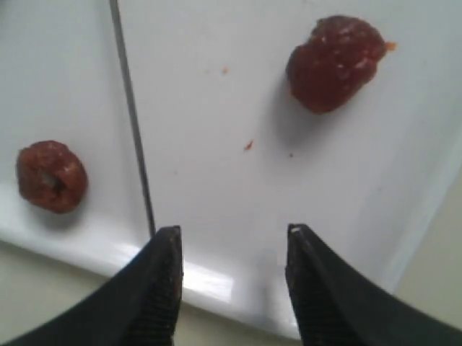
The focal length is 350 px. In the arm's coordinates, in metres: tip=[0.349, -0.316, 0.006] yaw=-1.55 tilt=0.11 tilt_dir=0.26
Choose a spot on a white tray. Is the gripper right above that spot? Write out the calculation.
White tray: at (369, 173)
Going straight down, the gripper lands at: (235, 226)
Gap right in the picture ~ 0.048 m
Gap up in the picture ~ 0.023 m
Picture right, in the arm's axes = (cos(yaw), sin(yaw)) = (cos(-1.55), sin(-1.55)) = (0.021, -1.000)
Picture up, in the arm's axes = (-sin(yaw), cos(yaw)) = (1.000, 0.021)
Move = gap right * picture right + gap up * picture up = 0.048 * (0.021, -1.000) + 0.023 * (1.000, 0.021) = (0.024, -0.048) m
Target = tip + move = (0.349, -0.316) + (0.024, -0.048) = (0.373, -0.364) m
Length of the move = sqrt(0.024**2 + (-0.048)**2) = 0.054 m
Lined up (within 0.02 m)? 0.054 >= 0.02, so no
